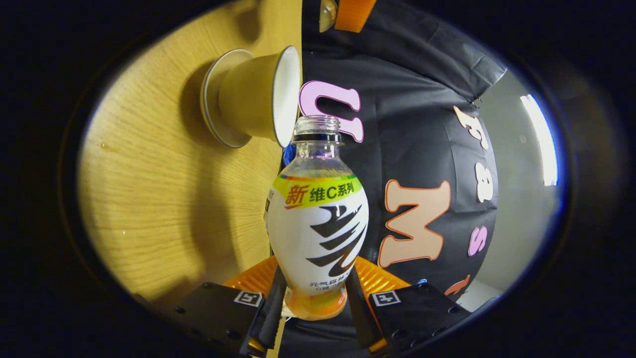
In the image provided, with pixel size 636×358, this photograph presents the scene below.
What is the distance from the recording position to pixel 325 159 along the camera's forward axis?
0.09 meters

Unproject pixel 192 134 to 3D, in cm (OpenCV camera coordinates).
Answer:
(-11.2, -4.8, 10.2)

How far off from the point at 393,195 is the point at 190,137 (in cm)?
62.6

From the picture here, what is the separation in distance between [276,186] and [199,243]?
4.88 inches

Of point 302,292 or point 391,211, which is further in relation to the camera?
point 391,211

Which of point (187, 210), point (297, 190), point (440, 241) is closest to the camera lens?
point (297, 190)

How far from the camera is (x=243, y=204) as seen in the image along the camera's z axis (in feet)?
0.76

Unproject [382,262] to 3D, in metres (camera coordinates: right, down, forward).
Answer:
(0.270, 0.381, 0.557)

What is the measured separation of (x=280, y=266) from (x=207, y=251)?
107 millimetres

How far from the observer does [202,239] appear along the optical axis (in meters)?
0.12

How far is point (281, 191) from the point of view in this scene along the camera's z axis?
78mm

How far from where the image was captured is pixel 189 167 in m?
0.11

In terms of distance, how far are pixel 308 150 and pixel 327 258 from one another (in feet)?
0.23

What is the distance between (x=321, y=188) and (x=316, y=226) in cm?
2.0

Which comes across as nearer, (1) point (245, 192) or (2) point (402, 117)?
(1) point (245, 192)

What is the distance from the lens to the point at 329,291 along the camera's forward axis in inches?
3.57

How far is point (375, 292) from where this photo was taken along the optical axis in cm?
7.3

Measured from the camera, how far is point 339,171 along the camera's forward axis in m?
0.08

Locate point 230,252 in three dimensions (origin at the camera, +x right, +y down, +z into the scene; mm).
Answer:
(-125, 111, 181)

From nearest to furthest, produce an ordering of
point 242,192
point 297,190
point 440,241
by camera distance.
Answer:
point 297,190 → point 242,192 → point 440,241

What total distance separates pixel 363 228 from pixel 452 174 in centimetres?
88.0

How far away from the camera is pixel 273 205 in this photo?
0.264 ft

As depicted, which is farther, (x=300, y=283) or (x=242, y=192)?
(x=242, y=192)
